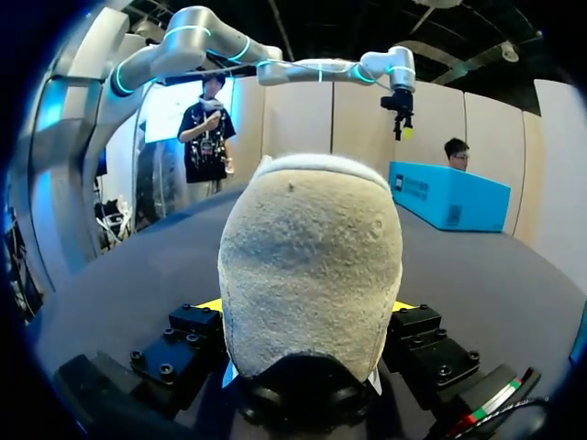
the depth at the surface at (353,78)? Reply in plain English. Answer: Around 56.5 cm.
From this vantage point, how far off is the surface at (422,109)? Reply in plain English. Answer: The camera is 138.9 cm from the surface at (422,109).
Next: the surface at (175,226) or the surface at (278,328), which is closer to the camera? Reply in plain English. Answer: Looks like the surface at (278,328).
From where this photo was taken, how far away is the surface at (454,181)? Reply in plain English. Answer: The surface at (454,181) sits about 32.0 cm away.
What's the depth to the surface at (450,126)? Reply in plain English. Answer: It's 130.7 cm away.
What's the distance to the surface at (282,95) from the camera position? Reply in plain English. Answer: 158.7 cm or so.
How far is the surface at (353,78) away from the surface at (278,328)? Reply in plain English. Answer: Just about 80.9 cm.
